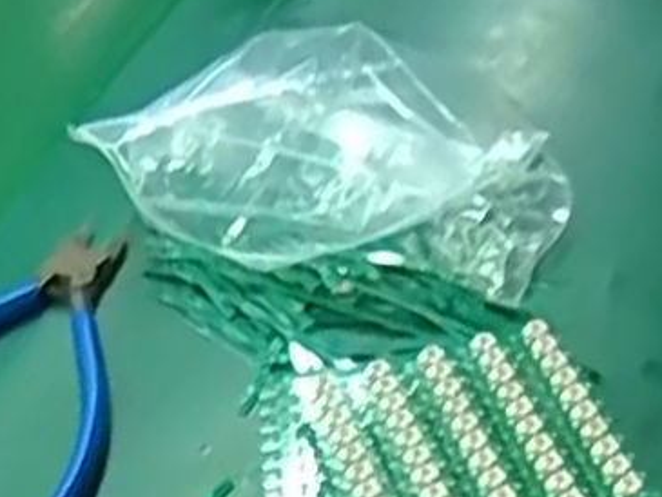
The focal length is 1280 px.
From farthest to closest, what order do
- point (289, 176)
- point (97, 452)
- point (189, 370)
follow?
point (289, 176) → point (189, 370) → point (97, 452)

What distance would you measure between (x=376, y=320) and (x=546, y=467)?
0.11 metres

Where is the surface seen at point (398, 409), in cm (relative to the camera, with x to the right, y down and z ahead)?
(2.1, 4.9, 39.2)

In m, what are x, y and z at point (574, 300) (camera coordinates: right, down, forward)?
(0.090, 0.019, 0.474)

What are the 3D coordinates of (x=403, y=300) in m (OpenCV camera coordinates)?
(0.027, 0.019, 0.472)

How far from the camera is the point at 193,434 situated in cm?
43.8

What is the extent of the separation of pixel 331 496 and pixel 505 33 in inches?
12.38

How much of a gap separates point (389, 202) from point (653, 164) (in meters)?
0.13

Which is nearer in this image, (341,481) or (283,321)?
(341,481)

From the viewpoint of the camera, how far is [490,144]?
1.671ft

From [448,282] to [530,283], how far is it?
0.03m

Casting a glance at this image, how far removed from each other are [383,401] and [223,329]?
0.10m

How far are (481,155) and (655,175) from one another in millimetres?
76

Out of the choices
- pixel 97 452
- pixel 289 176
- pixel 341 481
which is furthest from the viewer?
pixel 289 176

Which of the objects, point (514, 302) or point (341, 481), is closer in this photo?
point (341, 481)

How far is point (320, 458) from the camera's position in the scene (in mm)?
385

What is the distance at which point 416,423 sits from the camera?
386 mm

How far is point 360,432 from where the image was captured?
0.39 m

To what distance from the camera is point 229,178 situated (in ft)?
1.72

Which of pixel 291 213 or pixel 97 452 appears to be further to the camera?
pixel 291 213

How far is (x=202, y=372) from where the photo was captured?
1.507ft

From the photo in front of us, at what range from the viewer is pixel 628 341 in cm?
46.1

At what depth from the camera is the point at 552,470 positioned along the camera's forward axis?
37.0cm
